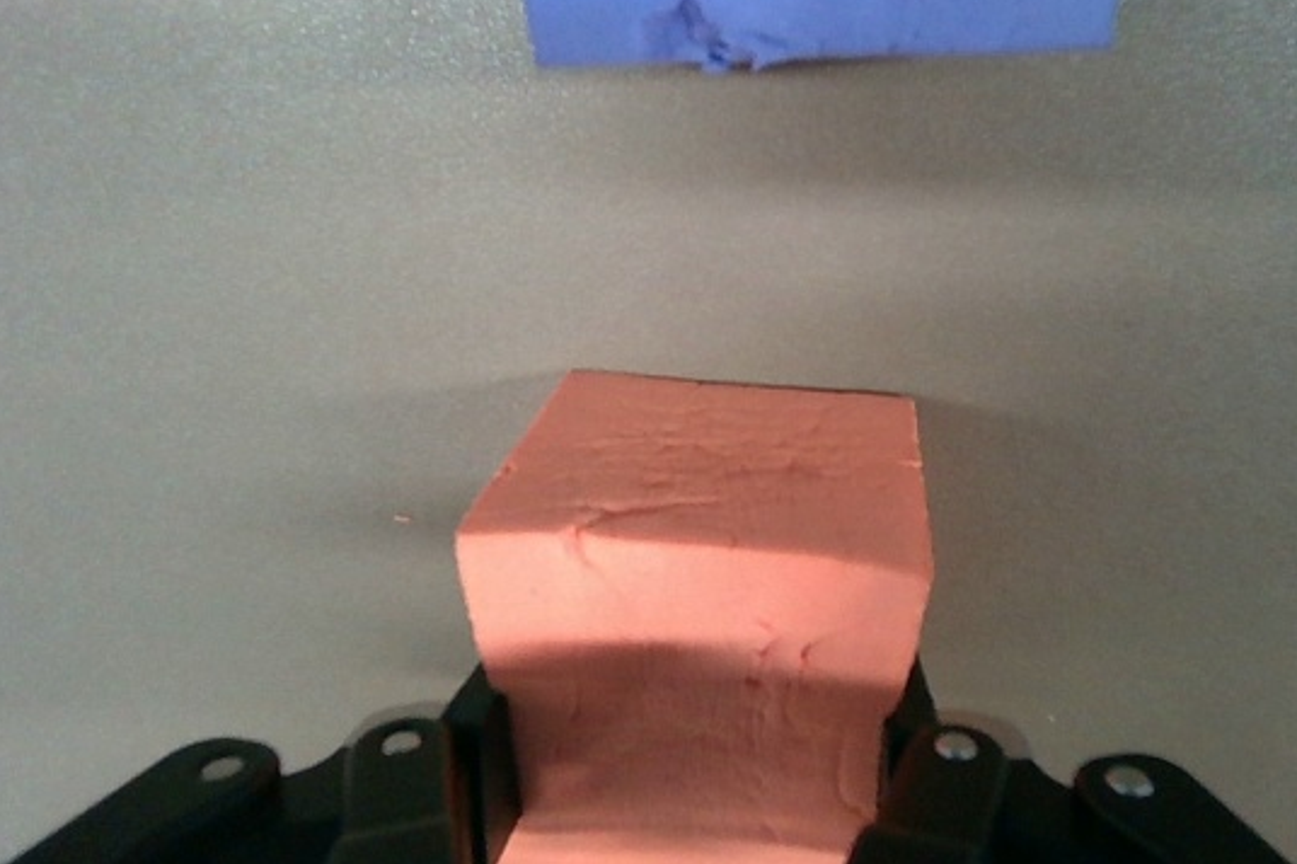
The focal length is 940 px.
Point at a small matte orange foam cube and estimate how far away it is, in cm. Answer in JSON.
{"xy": [698, 560], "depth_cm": 12.0}
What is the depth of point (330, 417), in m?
0.18
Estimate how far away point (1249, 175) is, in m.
0.16
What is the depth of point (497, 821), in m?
0.12
